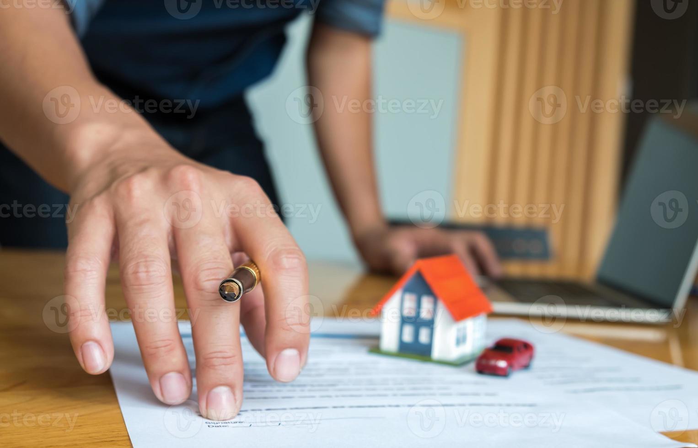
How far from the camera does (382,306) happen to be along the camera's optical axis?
532mm

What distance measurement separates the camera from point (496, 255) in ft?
3.66

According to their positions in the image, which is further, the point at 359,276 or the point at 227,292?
the point at 359,276

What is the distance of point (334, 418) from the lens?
0.35 m

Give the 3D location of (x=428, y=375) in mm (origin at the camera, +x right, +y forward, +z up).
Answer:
(59, 458, -113)

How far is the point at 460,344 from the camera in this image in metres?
0.51

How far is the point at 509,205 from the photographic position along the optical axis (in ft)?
9.88

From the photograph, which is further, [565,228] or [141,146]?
[565,228]

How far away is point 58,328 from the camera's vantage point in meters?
0.53

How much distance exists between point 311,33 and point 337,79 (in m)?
0.13

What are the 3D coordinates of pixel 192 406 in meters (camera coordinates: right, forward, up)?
(-0.09, 0.36, -0.11)

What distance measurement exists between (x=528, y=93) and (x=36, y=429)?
9.53 feet

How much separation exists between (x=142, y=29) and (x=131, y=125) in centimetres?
54

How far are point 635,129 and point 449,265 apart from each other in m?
3.01

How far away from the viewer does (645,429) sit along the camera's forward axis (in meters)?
0.36

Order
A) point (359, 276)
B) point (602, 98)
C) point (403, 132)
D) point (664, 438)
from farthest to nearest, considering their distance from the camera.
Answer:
point (602, 98)
point (403, 132)
point (359, 276)
point (664, 438)

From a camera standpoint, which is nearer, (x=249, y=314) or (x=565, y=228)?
(x=249, y=314)

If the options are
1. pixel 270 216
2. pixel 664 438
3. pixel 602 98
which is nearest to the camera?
pixel 664 438

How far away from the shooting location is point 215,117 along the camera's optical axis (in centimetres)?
108

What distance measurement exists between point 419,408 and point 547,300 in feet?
1.40

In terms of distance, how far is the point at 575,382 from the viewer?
45cm

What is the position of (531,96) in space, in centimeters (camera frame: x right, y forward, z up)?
(87, 294, 61)

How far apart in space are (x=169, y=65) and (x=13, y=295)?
0.50 meters
